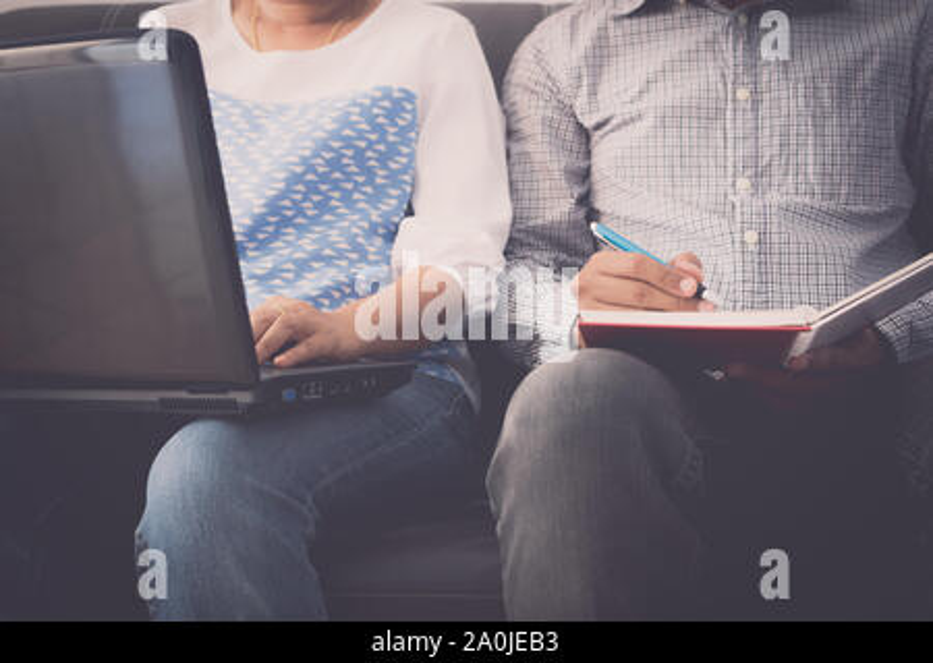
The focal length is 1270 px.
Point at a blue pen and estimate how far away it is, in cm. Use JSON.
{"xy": [633, 247], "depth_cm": 117.1}
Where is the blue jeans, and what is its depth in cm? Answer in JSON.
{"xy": [295, 498], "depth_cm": 109.9}
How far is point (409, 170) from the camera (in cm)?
133.4
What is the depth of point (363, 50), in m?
1.350
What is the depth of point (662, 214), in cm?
141.6
